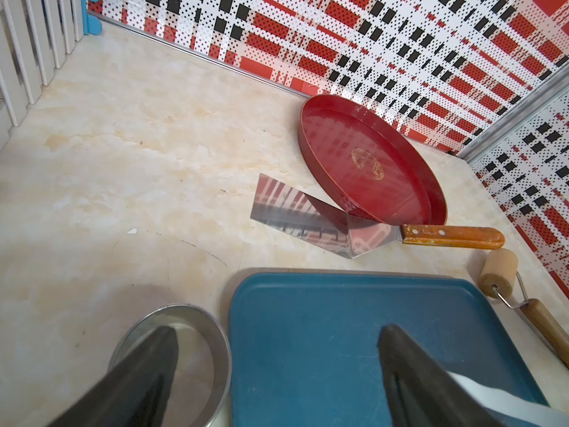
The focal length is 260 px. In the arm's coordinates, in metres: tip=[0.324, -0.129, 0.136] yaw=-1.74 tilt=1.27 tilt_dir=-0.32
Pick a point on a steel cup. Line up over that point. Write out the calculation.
Steel cup: pixel (201, 357)
Going straight down, the gripper lands at: (200, 393)
Offset right in the picture ≈ -0.003 m
Offset up in the picture ≈ 0.020 m
Picture right, in the arm's axes = (cos(yaw), sin(yaw)) = (cos(-1.74), sin(-1.74)) = (-0.168, -0.986)
Picture up, in the arm's axes = (-sin(yaw), cos(yaw)) = (0.986, -0.168)
Move = offset right × picture right + offset up × picture up = -0.003 × (-0.168, -0.986) + 0.020 × (0.986, -0.168) = (0.020, 0.000) m
Goal = tip + move = (0.324, -0.129) + (0.020, 0.000) = (0.344, -0.129) m
Length of the move = √(0.020² + 0.000²) = 0.02000 m
Lined up to begin with (within 0.02 m)? 0.02000 ≥ 0.02, so no
